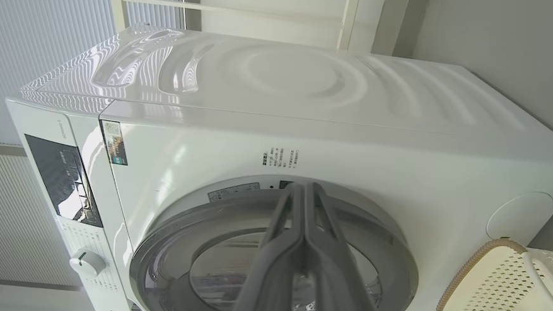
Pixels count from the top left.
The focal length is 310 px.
nearer item, pixel (109,115) vs pixel (423,270): pixel (109,115)
pixel (168,81) depth (cm): 49.8
pixel (489,204) camera distance (cm): 45.8
depth order pixel (64,140) vs pixel (190,14) - farther: pixel (190,14)
depth to pixel (265,123) (cm): 42.1
distance from pixel (423,270) to pixel (109,115) (cm): 57.1
distance from pixel (489,204) to pixel (190,14) (cm): 128.9
